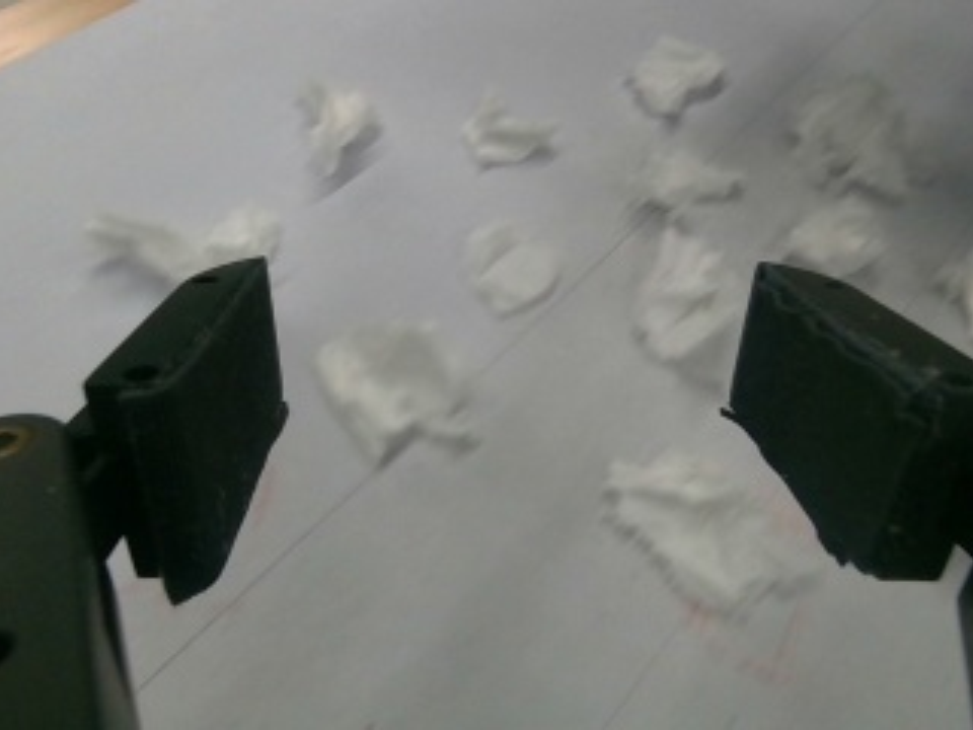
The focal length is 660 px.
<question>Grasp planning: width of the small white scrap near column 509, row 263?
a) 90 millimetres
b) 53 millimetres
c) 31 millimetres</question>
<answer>c</answer>
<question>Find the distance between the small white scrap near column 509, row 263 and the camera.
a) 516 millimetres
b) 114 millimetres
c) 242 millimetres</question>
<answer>c</answer>
